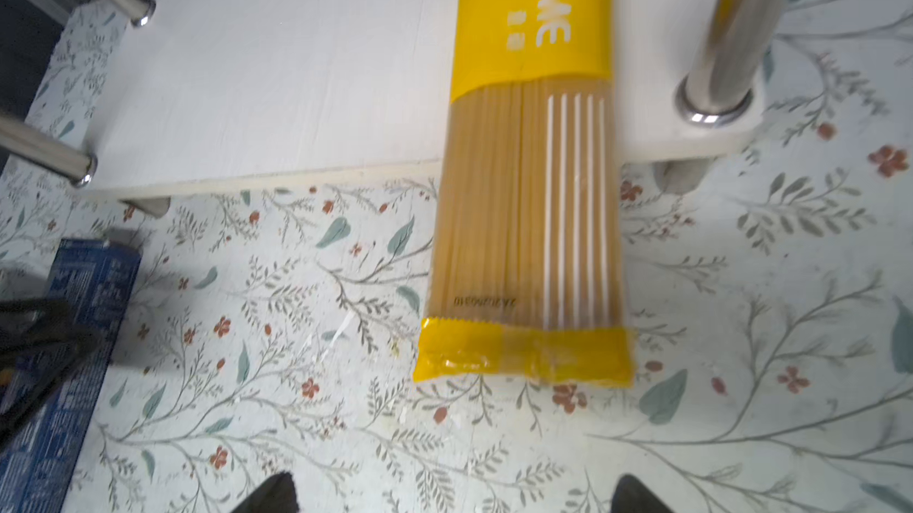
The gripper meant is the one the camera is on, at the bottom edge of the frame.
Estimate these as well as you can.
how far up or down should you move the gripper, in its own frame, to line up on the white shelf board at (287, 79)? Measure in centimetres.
Up: 9.4 cm.
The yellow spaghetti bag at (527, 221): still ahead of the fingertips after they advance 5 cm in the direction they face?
Yep.
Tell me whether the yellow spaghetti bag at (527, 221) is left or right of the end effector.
Right.
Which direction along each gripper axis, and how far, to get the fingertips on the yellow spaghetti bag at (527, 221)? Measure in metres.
Right: 0.030 m; up: 0.040 m; forward: 0.094 m.
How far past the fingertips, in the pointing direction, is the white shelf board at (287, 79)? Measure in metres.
0.237 m.
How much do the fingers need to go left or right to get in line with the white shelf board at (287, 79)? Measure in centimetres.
Left: 12.4 cm.
